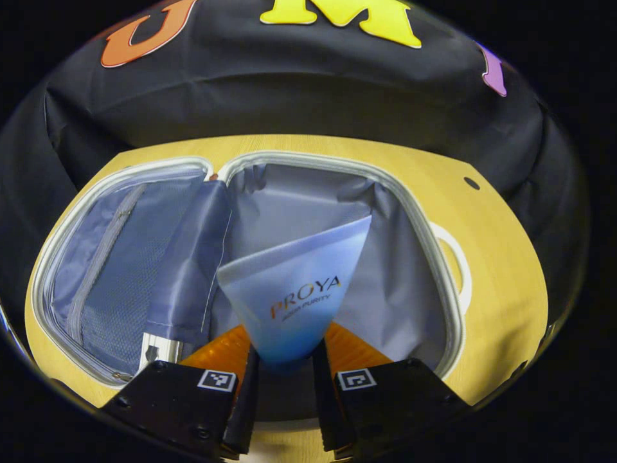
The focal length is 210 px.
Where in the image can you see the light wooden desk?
(502, 269)

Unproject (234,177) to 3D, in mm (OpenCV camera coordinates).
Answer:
(-81, -68, 207)

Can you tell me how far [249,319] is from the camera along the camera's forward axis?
7.1 centimetres

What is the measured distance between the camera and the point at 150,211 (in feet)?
0.57

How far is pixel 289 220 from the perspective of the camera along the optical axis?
0.759 feet

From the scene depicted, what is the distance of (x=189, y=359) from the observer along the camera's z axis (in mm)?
69

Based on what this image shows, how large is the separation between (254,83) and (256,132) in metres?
0.14

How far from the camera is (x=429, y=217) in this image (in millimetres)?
294

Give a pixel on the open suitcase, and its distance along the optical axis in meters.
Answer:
(432, 258), 0.149 meters

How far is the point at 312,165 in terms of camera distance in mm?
227

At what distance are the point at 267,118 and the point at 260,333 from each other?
1.498ft

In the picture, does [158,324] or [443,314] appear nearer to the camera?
[158,324]

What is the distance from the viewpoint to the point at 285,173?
9.28 inches

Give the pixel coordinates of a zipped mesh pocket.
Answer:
(105, 269)

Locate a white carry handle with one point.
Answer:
(458, 258)

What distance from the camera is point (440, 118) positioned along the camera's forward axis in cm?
36.2

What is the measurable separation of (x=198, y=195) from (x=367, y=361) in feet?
0.62

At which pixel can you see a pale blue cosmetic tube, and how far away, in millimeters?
(297, 289), 70 millimeters

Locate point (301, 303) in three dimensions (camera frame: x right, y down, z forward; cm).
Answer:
(-0.2, 3.1, 7.4)

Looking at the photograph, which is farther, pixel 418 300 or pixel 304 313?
pixel 418 300

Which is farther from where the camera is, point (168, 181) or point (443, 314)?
point (168, 181)

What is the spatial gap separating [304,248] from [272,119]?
43.8cm
